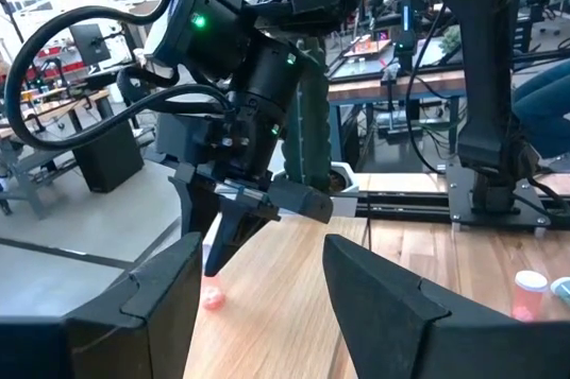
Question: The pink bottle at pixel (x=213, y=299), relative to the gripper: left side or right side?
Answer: Left

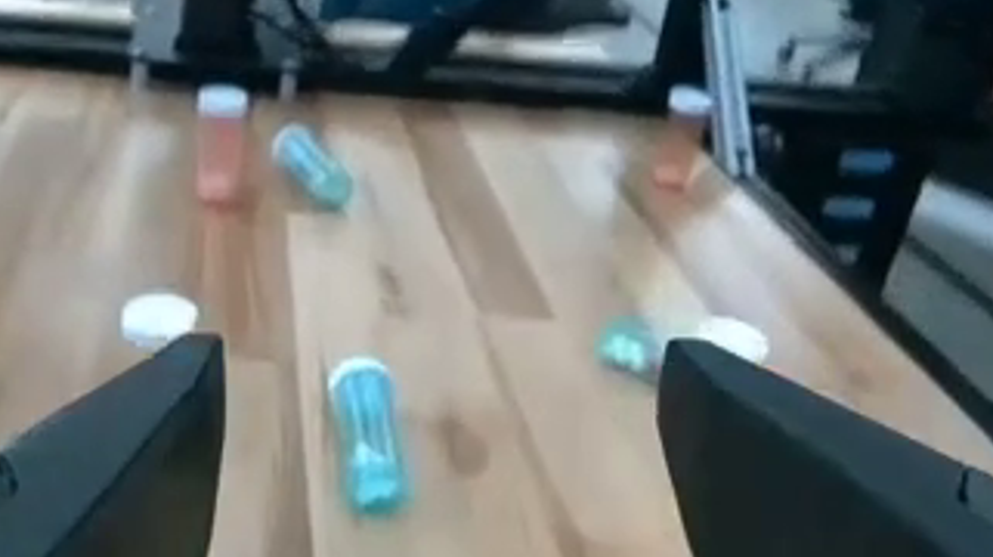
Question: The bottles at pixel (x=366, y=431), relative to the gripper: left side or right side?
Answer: Left

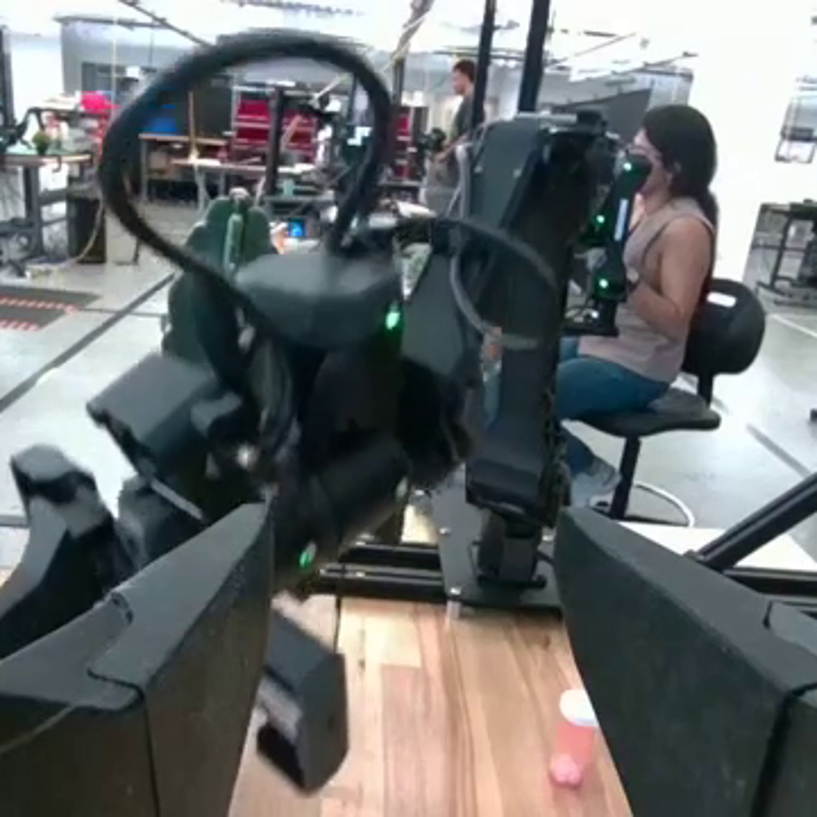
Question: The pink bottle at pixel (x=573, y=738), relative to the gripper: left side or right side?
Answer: Right

